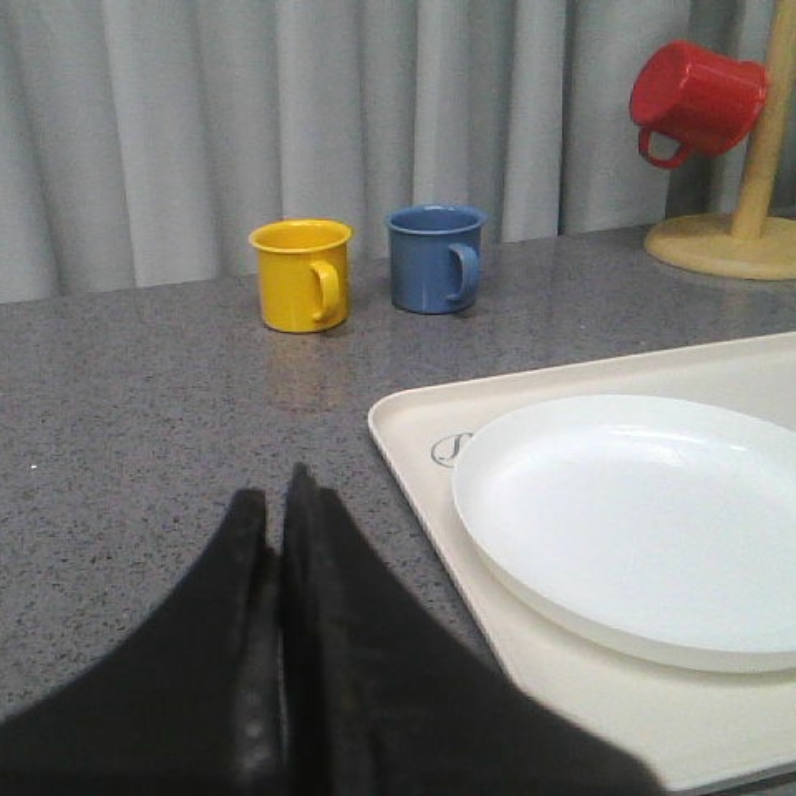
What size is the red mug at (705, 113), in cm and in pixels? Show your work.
True size ≈ 9.4 cm
Endpoints: (632, 91), (751, 128)
Apparent size = √((751 - 632)² + (128 - 91)²) = 125 px
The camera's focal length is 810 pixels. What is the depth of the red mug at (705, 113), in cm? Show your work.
Distance from the camera = focal length × true size / apparent size = 810 × 9.4 / 125 = 60.9 cm
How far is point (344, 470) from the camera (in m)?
0.442
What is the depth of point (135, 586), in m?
0.366
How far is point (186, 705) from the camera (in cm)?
6.5
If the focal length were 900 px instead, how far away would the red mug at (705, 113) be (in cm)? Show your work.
Distance from the camera = focal length × true size / apparent size = 900 × 9.4 / 125 = 67.7 cm
